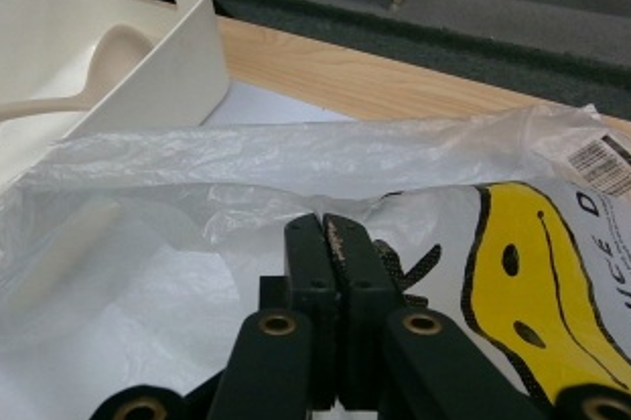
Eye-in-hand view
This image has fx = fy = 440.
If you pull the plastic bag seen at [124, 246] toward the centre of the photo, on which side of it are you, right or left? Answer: Right
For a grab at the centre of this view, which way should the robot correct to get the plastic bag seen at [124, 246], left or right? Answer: Left
